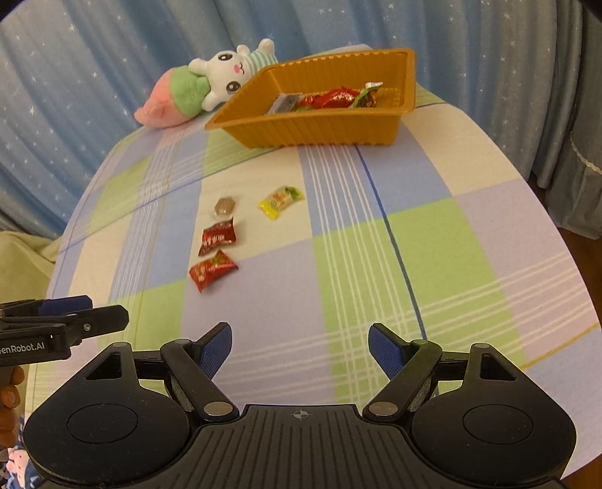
Behind pixel (424,358), at a greater camera distance, sits pixel (279,108), by 12.3 inches.
Behind pixel (146,148), at a greater camera distance, sits pixel (119,122), by 5.5 inches.
Behind pixel (70,302), at a greater camera distance, sits pixel (428,217), by 2.5 inches.
The range from the camera to pixel (94,295) is 13.5 inches.
From pixel (428,217) to pixel (94,295) it is 17.9 inches.
